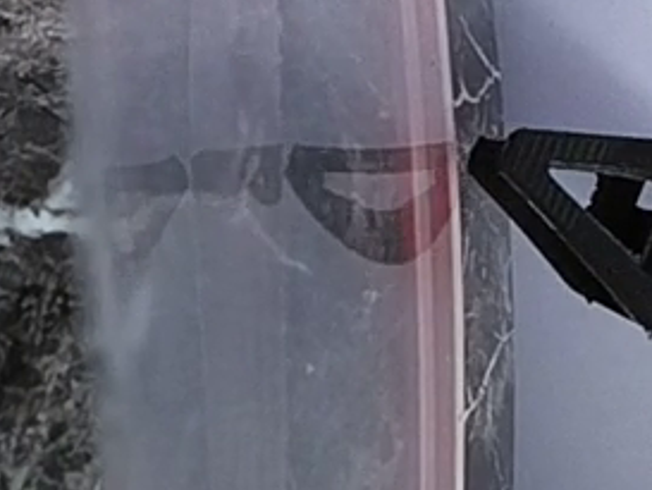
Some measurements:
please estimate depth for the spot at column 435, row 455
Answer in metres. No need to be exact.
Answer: About 0.35 m
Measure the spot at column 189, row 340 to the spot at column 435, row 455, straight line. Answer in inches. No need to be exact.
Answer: About 8 in
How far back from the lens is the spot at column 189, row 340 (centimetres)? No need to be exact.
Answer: About 17 cm
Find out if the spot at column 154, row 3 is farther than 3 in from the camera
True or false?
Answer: True
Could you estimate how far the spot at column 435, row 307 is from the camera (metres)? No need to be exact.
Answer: About 0.36 m
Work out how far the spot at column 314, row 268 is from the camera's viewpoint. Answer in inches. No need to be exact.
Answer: About 9 in
